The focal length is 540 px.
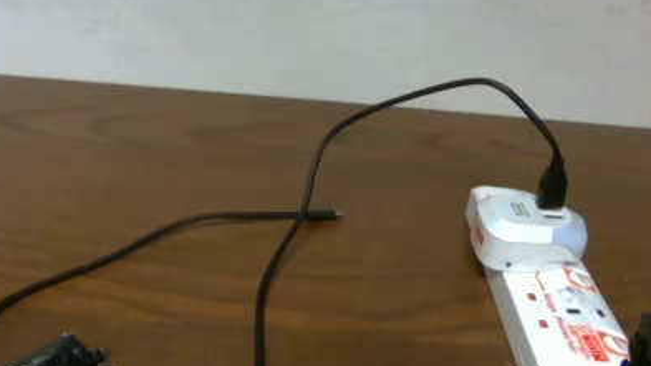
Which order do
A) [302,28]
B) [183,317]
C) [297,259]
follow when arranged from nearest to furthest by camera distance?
1. [183,317]
2. [297,259]
3. [302,28]

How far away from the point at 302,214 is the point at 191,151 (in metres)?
0.14

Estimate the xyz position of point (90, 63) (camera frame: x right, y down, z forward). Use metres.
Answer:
(-0.264, -0.134, 0.610)

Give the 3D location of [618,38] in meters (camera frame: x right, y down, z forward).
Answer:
(0.310, -0.152, 0.553)

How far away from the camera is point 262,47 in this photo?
0.59 meters

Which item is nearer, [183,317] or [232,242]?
[183,317]

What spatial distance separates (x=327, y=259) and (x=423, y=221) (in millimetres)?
91

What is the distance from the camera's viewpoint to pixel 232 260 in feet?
1.21

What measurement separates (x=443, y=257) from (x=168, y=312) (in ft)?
0.62

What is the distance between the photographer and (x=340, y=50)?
22.89 inches

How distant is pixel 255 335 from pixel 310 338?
32 mm

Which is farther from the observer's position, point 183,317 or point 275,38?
point 275,38

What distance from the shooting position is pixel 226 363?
29.6 cm

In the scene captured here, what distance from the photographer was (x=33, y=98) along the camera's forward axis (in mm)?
570

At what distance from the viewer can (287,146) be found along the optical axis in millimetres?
514

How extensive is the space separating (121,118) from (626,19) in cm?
52.6

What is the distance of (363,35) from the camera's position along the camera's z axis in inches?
22.54

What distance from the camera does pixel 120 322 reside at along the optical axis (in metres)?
0.32

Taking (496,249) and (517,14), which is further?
(517,14)

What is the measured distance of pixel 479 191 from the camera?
0.39m

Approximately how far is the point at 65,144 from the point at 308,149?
0.22 metres

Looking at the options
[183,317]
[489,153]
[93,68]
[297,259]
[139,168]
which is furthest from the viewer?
[93,68]

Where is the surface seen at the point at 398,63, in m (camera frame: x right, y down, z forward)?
(0.080, -0.130, 0.584)
